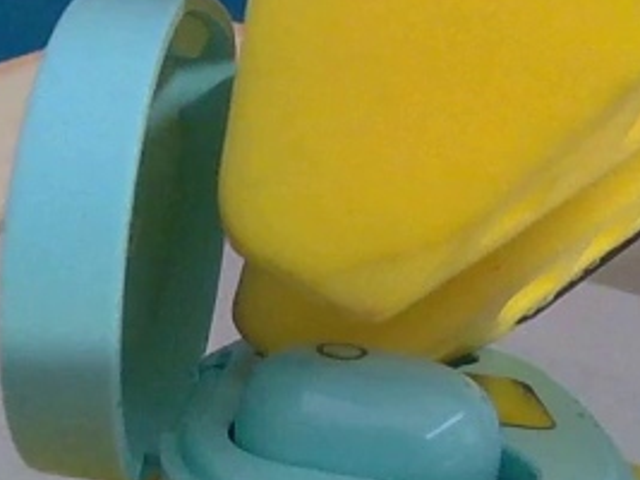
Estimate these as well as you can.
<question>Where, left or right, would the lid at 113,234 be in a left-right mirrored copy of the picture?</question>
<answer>Right</answer>
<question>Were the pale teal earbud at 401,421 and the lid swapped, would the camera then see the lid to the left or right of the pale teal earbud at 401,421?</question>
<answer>Right</answer>
